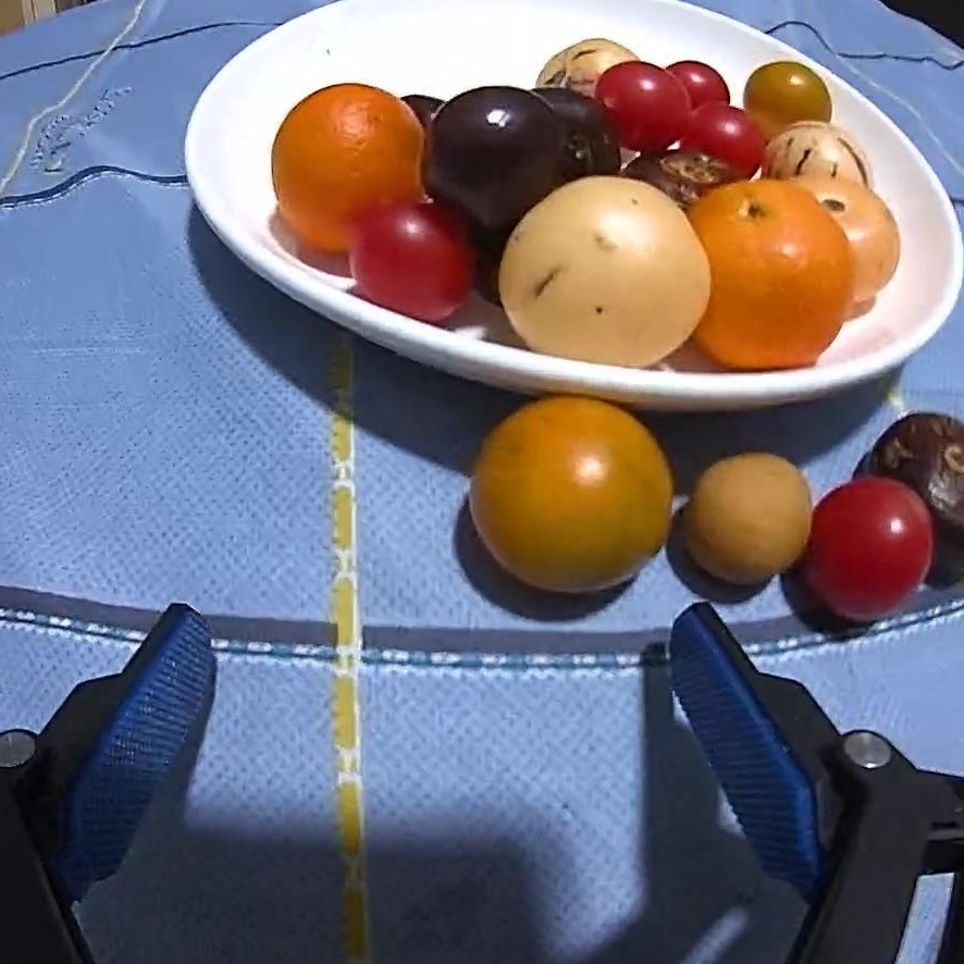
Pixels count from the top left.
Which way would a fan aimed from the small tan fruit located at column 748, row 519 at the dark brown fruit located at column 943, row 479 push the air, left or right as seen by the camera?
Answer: right
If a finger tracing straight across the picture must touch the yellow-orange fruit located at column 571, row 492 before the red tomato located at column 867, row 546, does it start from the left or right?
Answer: left
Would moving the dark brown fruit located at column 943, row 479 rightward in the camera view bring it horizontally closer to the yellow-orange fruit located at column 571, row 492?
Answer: no
